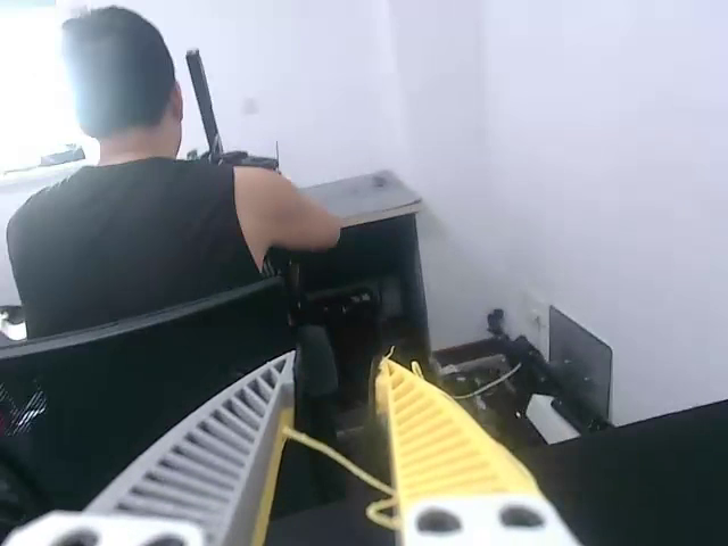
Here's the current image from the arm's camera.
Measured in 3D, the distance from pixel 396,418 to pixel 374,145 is 1.7 m.
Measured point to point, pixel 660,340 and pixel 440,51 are 1.0 m apart.
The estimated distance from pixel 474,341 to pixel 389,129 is 0.8 m.
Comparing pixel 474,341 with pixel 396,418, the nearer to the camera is pixel 396,418.
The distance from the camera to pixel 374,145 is 1.7 m.
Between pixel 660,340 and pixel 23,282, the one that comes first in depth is pixel 23,282.
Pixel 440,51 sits 1.5 m from the camera.
